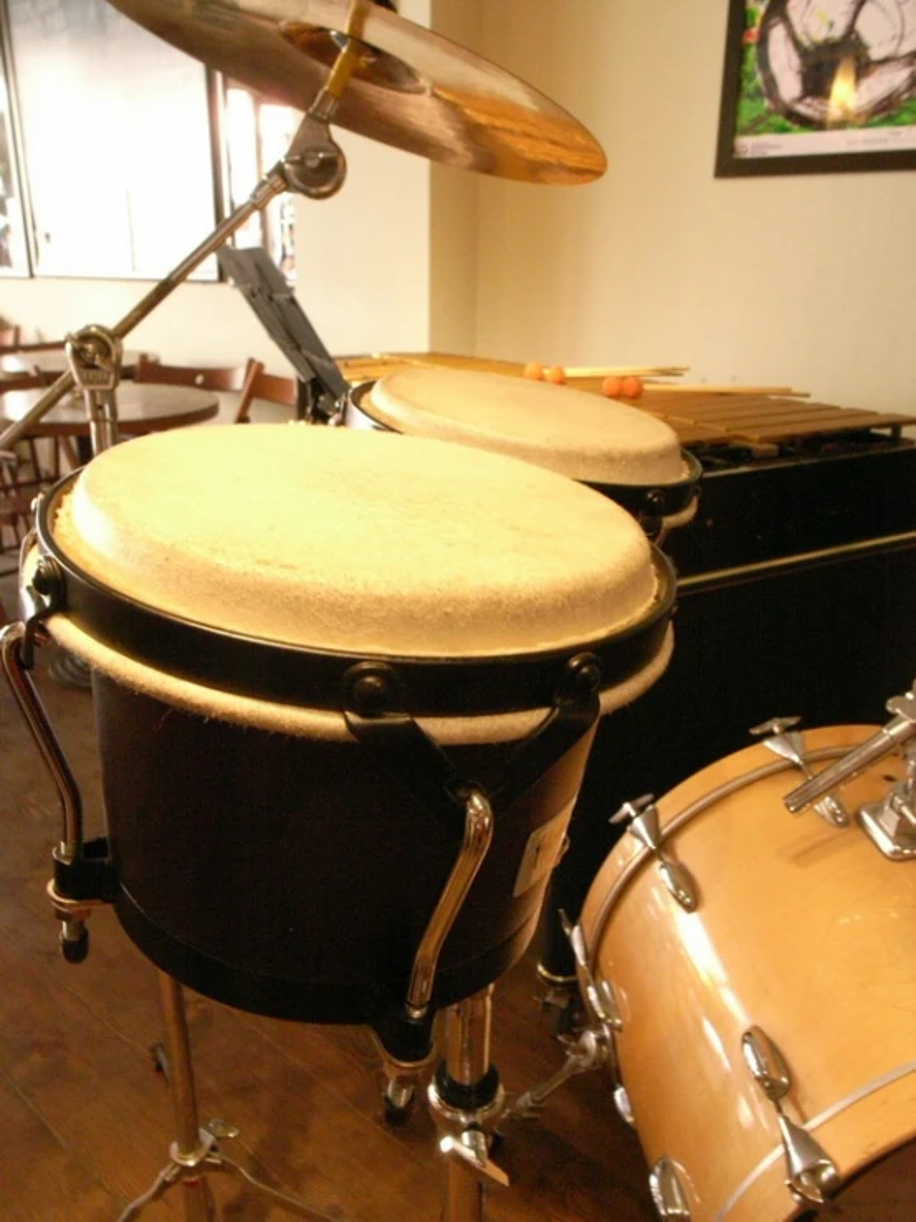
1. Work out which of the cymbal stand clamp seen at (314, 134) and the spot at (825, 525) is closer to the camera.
The cymbal stand clamp seen at (314, 134)
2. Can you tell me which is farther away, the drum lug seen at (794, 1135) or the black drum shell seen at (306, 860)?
The drum lug
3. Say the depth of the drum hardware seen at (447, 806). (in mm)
457 mm
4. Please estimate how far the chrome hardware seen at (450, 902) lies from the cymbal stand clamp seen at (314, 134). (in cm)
53 cm
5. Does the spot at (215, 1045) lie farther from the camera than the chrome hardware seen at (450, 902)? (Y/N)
Y
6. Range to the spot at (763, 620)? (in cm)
105 cm
